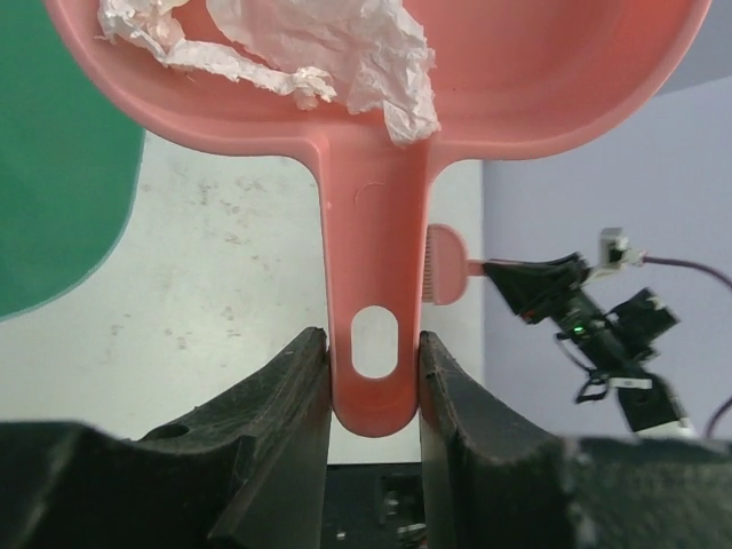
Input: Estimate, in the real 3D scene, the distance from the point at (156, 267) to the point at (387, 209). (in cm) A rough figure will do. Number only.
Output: 38
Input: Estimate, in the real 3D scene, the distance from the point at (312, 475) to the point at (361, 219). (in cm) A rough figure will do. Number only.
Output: 6
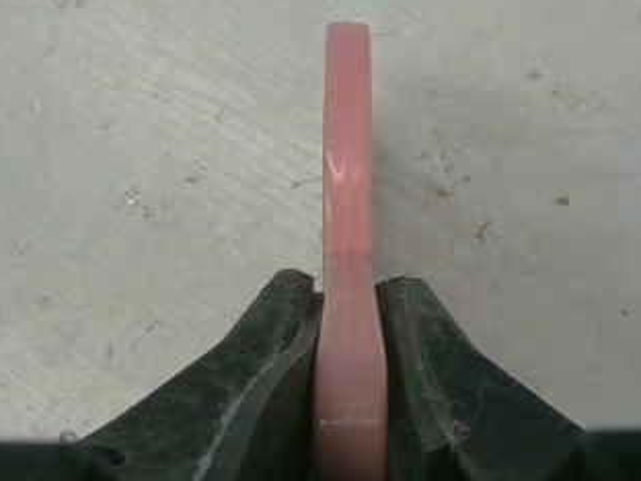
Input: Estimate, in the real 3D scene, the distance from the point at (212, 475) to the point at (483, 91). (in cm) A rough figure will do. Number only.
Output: 26
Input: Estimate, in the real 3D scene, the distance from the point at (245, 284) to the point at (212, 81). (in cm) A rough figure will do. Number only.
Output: 7
